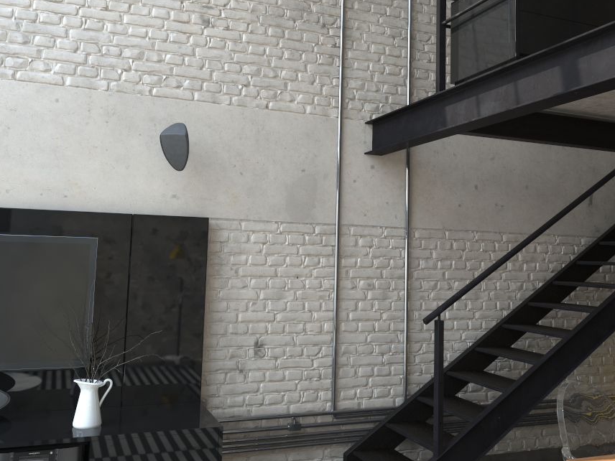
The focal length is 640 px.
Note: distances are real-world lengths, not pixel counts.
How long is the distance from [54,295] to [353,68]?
260cm

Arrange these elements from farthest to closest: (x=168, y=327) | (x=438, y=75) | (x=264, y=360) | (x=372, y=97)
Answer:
(x=372, y=97) → (x=264, y=360) → (x=168, y=327) → (x=438, y=75)

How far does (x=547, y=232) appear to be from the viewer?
5302 mm

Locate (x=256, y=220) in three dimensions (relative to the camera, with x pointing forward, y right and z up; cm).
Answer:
(439, -35, 7)

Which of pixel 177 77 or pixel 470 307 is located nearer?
pixel 177 77

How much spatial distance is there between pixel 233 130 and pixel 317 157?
2.11 ft

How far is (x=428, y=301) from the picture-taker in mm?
4876

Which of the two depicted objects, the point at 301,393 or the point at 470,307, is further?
the point at 470,307

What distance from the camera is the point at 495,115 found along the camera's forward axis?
10.8 ft

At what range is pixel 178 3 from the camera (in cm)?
423

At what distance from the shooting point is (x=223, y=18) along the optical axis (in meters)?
4.34

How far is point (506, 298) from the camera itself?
5136 mm

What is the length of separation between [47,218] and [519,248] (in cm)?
292

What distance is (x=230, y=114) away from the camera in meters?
4.34

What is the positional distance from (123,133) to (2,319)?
1318 millimetres

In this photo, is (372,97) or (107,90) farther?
(372,97)

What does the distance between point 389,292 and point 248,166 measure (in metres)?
1.41

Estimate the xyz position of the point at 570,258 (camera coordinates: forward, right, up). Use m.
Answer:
(5.40, 2.24, -0.24)

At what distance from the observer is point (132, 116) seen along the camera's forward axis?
13.4ft

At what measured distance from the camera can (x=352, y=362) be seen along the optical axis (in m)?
4.62

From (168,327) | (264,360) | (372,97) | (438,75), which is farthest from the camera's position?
(372,97)

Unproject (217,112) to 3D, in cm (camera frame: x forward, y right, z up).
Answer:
(430, -62, 81)

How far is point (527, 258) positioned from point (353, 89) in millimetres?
2014
